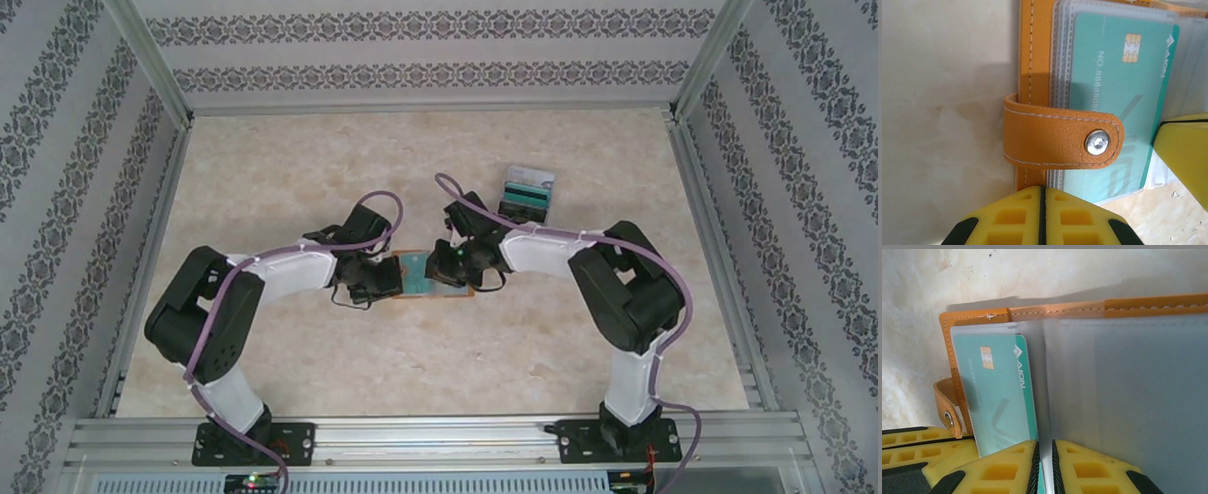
**Shift the hand to face the open card holder at (1035, 62): how much over and up or down? Roughly is fine.**
left by 3 millimetres, then up by 60 millimetres

